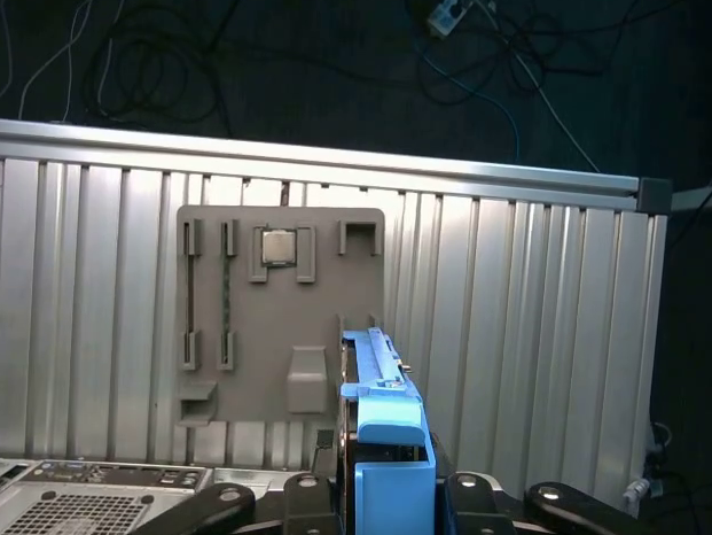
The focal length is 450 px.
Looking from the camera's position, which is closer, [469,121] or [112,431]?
[112,431]

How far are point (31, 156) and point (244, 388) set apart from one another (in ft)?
1.02

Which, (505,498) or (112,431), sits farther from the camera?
(112,431)

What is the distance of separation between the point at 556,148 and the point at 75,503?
1.38 meters

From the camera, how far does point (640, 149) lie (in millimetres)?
1353

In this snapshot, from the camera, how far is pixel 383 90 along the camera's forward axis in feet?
4.24

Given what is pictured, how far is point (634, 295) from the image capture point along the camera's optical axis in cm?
49.2

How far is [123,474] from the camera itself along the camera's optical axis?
1.388 ft

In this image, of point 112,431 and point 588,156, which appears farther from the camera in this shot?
point 588,156

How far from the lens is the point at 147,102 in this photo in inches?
49.20

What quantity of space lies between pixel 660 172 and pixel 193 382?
147.2cm

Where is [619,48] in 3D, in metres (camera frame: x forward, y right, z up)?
(1.334, 0.780, 0.646)

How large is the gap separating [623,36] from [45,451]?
5.442 ft

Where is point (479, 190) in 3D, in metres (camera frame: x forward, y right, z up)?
(0.476, 0.130, 0.081)

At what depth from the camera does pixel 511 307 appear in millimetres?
482

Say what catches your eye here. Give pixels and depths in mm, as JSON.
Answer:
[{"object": "disk", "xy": [385, 418], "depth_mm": 113}, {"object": "desk", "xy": [529, 338], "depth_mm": 484}, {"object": "fixture plate", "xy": [282, 315], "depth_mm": 457}, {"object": "square chip", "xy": [278, 246], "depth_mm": 446}]

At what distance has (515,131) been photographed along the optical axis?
1325mm

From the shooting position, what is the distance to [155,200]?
454mm
